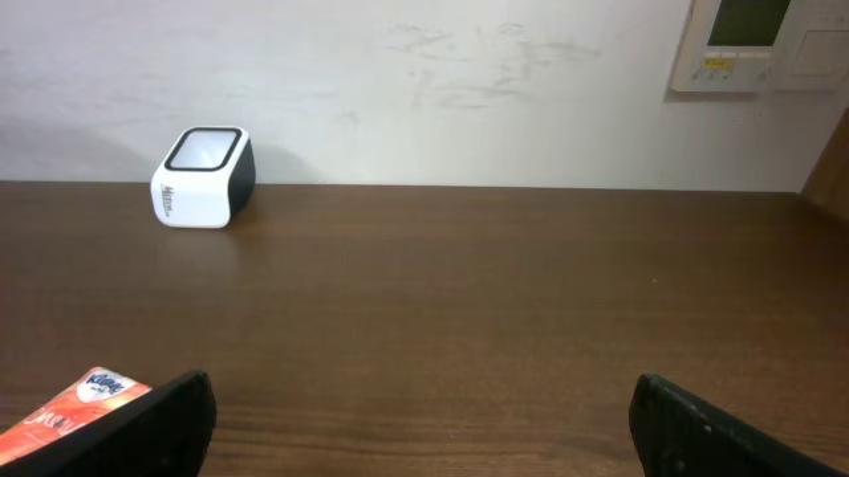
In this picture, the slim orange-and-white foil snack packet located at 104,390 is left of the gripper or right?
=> left
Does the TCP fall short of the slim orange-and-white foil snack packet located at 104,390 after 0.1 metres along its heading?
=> yes
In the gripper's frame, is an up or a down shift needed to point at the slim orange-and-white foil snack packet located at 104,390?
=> down
